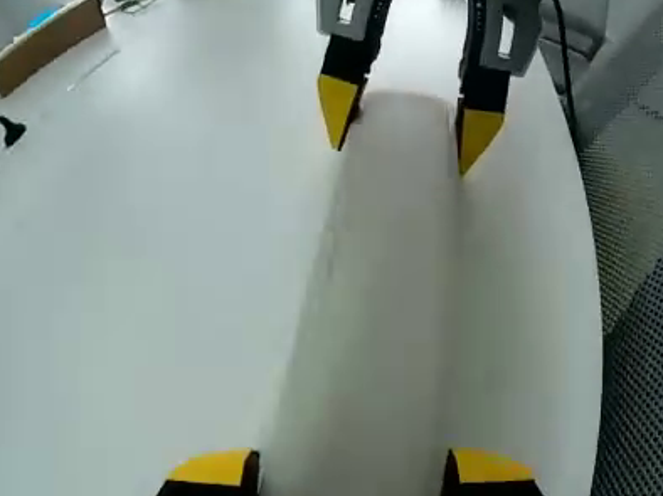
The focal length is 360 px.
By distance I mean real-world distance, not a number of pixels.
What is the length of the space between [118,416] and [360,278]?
0.128m

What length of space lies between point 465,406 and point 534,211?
11.6 centimetres

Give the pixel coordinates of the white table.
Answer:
(127, 303)

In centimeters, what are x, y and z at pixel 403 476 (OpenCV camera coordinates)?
(1.9, 6.3, 8.2)

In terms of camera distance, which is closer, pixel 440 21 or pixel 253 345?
pixel 253 345

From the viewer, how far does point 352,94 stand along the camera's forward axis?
0.544ft

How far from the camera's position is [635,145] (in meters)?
0.169

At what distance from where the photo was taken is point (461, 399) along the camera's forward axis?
12.4 cm

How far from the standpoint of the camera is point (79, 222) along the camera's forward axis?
0.664 ft

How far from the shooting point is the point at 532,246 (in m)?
0.162

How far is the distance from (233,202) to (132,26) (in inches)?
24.30

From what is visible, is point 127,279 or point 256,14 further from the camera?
point 256,14

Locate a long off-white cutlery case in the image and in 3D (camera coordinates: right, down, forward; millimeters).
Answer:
(377, 335), at (14, 26, 104)

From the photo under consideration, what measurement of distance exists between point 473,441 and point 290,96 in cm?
24.9

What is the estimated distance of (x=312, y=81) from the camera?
26.4 cm

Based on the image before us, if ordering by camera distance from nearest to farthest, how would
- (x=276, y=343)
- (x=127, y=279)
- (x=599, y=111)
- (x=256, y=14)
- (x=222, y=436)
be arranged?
(x=222, y=436) < (x=276, y=343) < (x=127, y=279) < (x=599, y=111) < (x=256, y=14)

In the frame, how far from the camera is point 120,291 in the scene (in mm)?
167

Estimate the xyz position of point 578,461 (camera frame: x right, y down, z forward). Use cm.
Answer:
(10.1, 8.6, 10.1)

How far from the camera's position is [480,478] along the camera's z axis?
0.073m

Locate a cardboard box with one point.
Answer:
(47,41)
